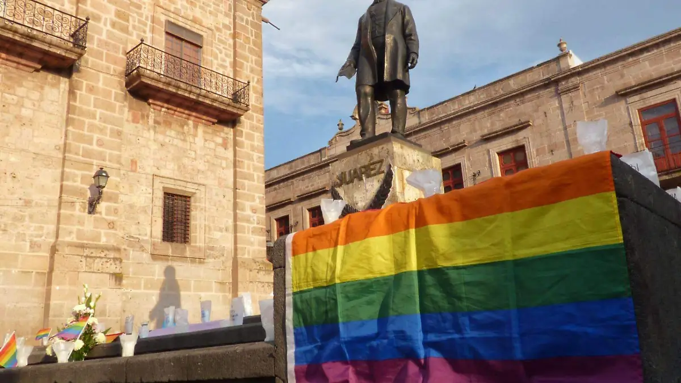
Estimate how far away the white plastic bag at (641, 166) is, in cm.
272.5
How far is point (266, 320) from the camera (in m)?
3.492
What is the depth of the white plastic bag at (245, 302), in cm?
603.1
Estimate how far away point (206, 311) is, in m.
7.672
